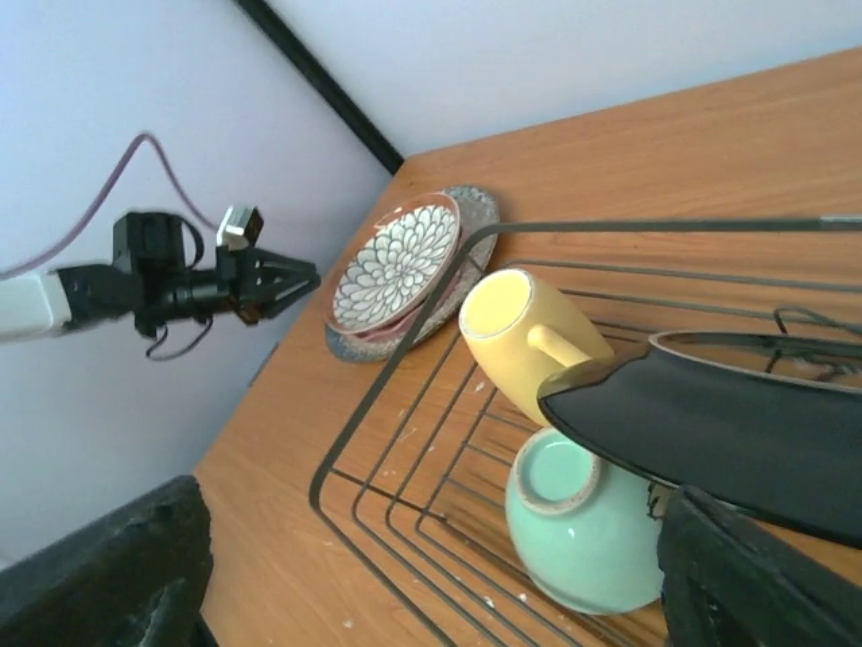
Question: Up or down in the image: which way must the bowl at pixel (585, 526) move to reach the mug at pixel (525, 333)?
Answer: Up

Question: Which way in the frame, right or left, does the mug need to be nudged to align with the gripper?
Answer: Left

Question: Judging by the photo, is the bowl at pixel (585, 526) left of the gripper fingertips or right of them?
Answer: Right

